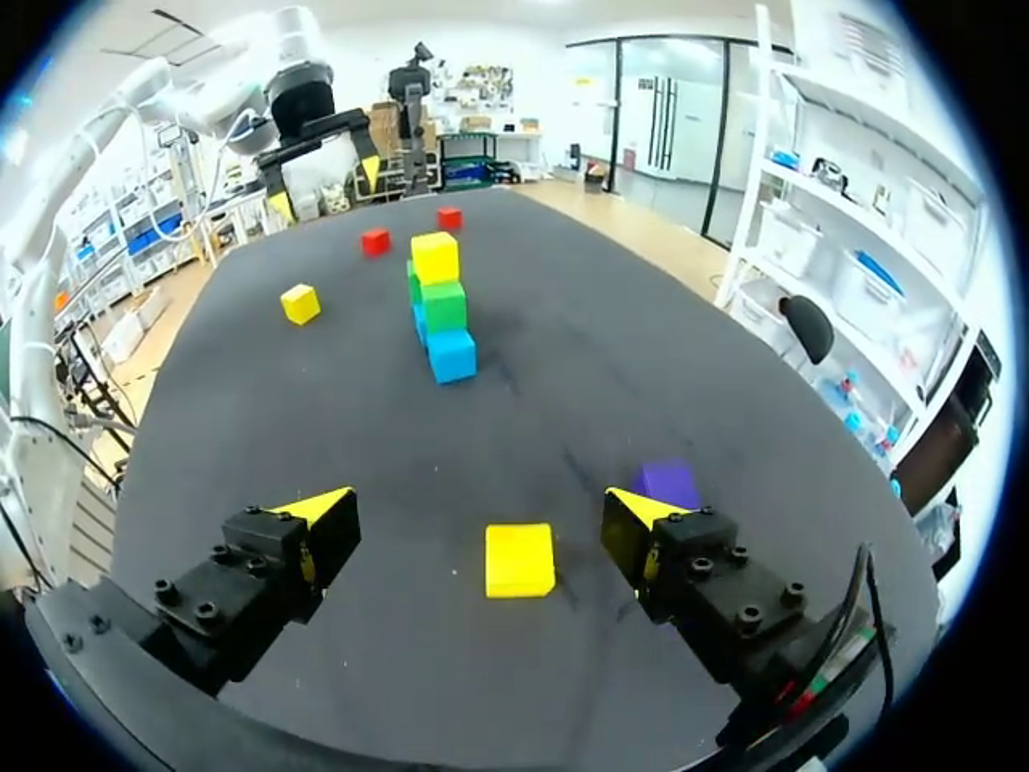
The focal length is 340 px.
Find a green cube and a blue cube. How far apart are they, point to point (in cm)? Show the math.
Green cube: at (444, 301), depth ~ 24.0 cm
Blue cube: at (452, 349), depth ~ 24.1 cm
Gap in the image plane ~ 3.5 cm
Depth gap = 24.1 - 24.0 = 0.1 cm
Straight-line distance = sqrt(gap in the image plane**2 + depth gap**2) = sqrt(3.5**2 + 0.1**2) = 3.5 cm
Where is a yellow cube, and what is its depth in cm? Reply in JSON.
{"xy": [520, 550], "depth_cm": 13.5}
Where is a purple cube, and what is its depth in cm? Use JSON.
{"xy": [666, 481], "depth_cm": 15.7}
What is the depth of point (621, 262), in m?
0.427
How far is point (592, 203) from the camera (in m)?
3.360
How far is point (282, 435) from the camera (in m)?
0.215
